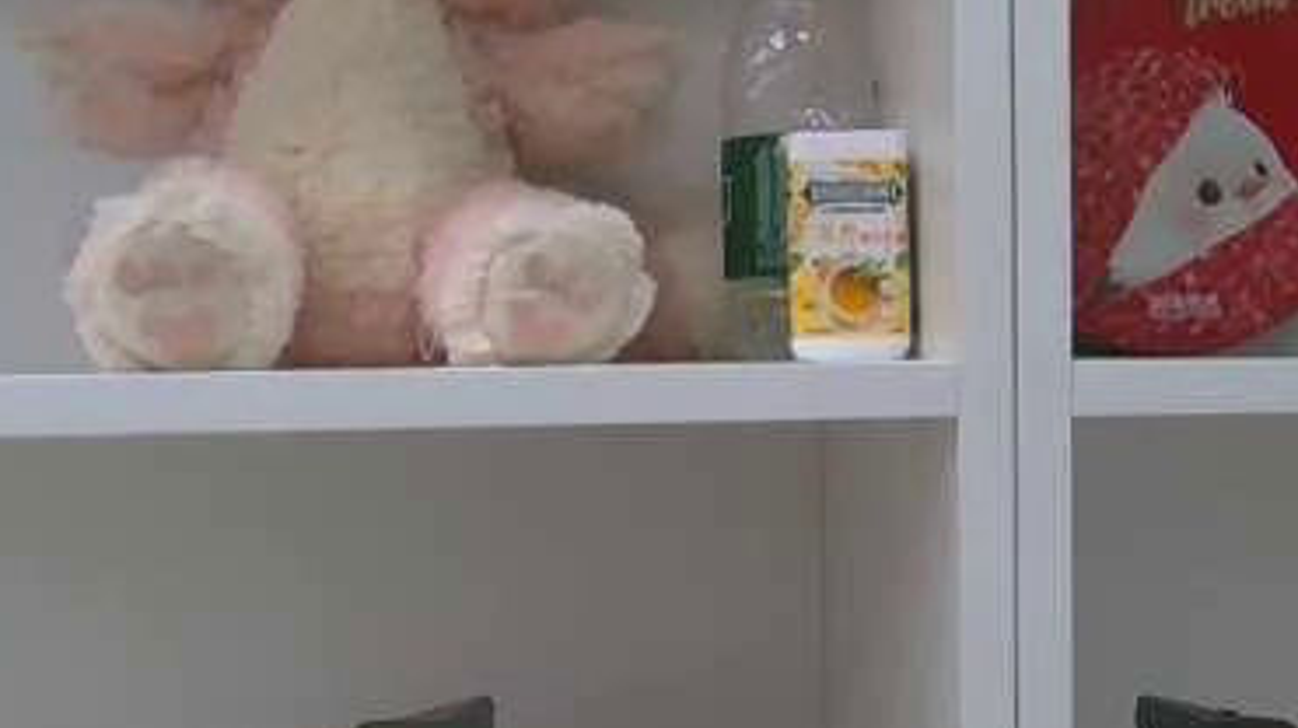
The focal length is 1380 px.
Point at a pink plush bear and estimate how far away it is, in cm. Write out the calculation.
Location: (365, 92)
Edge pixels: (47, 60), (669, 47)
Apparent size = sqrt((669 - 47)^2 + (60 - 47)^2) = 622 px
True size ≈ 23.7 cm
Depth = focal length * true size / apparent size = 1380 * 23.7 / 622 = 52.6 cm
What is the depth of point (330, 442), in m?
0.644
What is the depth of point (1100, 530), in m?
0.694
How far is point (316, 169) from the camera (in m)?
0.505
